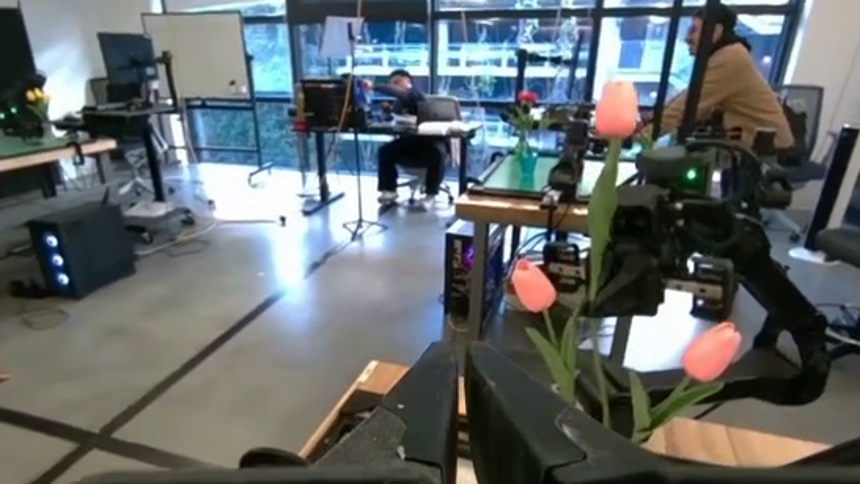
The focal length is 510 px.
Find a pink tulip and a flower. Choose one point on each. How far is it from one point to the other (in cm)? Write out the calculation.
Pink tulip: at (709, 354), depth ≈ 37.1 cm
Flower: at (618, 101), depth ≈ 40.4 cm
Offset across the image ≈ 20.4 cm
Depth offset = 40.4 − 37.1 = 3.3 cm
Total distance = √(offset across the image² + depth offset²) = √(20.4² + 3.3²) = 20.7 cm
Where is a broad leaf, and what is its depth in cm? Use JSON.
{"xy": [692, 393], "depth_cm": 40.0}
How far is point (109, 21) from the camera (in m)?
4.78
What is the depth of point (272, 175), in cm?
538.5
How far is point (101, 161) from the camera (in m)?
3.35
